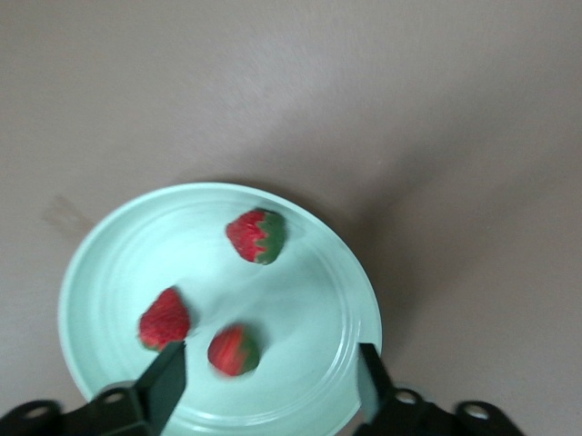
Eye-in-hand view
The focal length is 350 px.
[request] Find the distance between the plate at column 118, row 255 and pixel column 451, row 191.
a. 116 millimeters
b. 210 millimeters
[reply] b
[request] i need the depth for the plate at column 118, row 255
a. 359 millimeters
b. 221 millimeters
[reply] b
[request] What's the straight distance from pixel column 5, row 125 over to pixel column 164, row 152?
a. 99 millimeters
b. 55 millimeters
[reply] a
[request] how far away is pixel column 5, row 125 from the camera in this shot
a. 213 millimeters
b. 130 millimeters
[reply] a
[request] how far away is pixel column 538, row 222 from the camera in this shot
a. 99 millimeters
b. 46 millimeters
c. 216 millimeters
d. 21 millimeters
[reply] c
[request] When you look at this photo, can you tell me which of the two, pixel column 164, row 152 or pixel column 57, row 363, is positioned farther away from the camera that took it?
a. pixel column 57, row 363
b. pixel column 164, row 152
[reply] a
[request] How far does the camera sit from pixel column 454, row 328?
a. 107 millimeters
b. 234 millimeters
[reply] b
